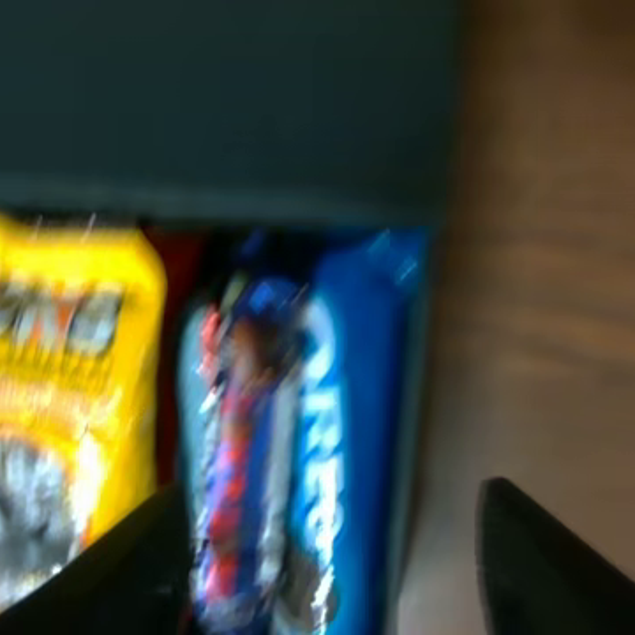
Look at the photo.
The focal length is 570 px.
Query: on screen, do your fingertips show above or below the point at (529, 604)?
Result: above
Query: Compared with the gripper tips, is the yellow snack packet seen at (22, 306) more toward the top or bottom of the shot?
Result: top
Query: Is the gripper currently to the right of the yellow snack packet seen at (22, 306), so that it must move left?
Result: yes
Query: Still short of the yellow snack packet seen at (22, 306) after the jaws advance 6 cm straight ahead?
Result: yes
